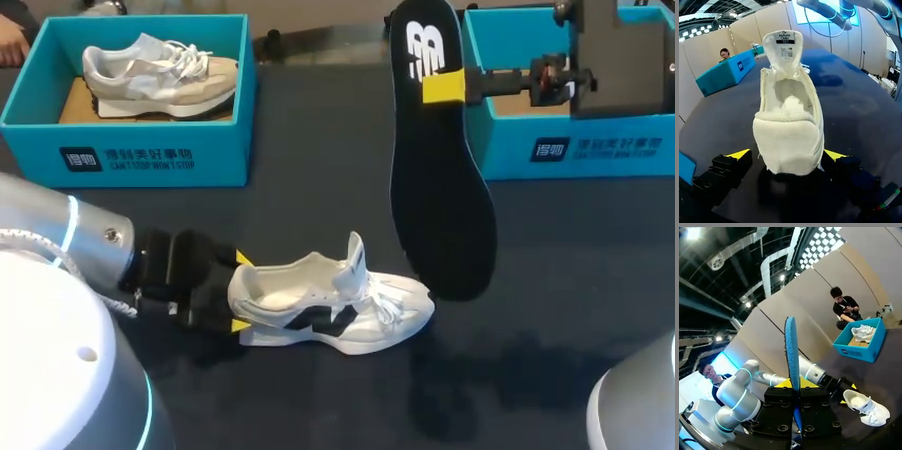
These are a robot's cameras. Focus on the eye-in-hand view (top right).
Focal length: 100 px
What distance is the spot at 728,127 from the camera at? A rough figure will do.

22 cm

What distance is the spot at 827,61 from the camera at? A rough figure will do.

50 cm

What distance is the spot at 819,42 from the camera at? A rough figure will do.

166 cm

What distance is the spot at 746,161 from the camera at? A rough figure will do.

8 cm

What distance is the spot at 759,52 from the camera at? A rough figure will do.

158 cm

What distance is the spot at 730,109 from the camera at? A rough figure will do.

28 cm

